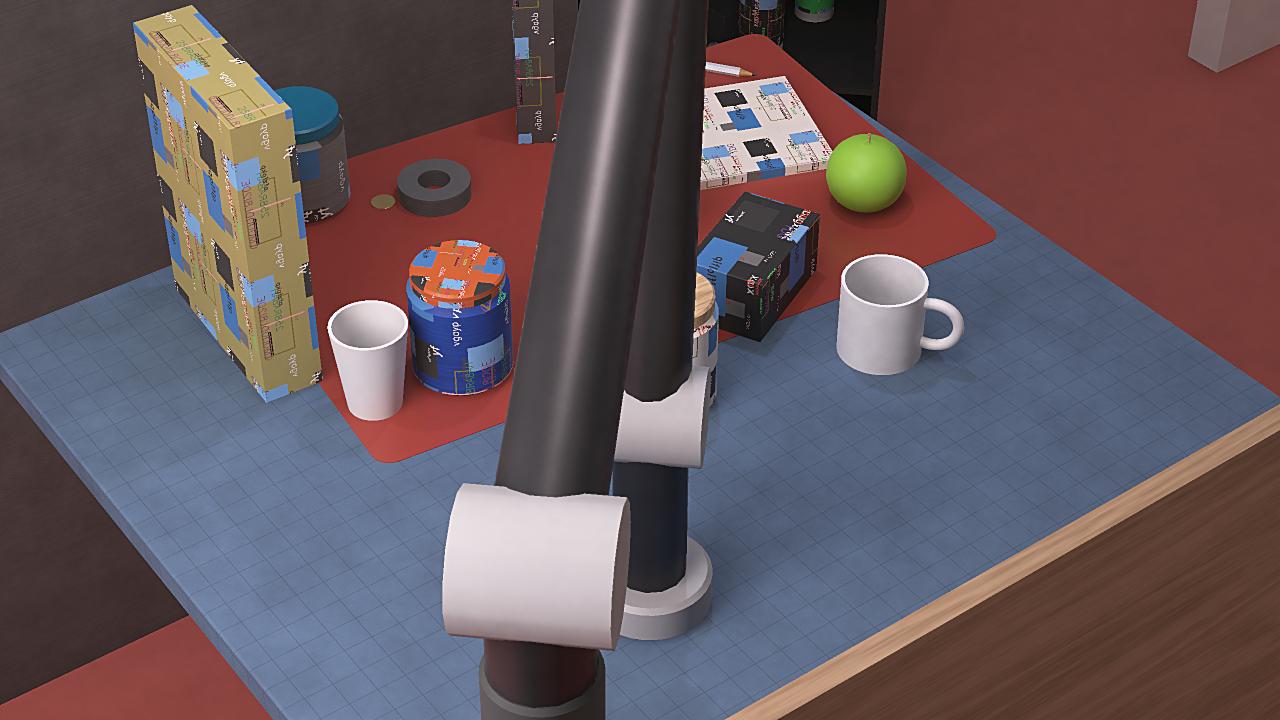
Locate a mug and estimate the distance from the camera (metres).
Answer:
(888, 315), 1.964 metres

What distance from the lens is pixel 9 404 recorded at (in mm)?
2546

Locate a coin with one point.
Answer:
(383, 202)

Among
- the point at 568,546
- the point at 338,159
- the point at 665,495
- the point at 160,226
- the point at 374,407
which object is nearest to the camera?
the point at 568,546

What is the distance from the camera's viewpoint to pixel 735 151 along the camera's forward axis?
2.256 m

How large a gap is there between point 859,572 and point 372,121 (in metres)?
1.067

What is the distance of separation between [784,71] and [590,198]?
1.226m

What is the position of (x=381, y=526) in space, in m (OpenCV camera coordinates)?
(-0.212, 0.137, 1.857)

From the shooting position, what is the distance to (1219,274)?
3.460 m

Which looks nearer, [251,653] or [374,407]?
[251,653]

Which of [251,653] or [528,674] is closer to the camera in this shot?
[528,674]

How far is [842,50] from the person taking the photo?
349.0 cm

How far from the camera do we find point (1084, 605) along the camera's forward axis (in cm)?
163.9

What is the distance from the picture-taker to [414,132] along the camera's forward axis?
2.700 metres

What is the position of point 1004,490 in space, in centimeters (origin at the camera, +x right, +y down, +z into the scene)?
(30.5, 10.9, 189.2)

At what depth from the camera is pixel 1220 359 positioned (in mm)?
2025

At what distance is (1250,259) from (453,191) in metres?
1.717

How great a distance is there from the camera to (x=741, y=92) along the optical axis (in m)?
2.339

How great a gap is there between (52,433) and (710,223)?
64.8 centimetres
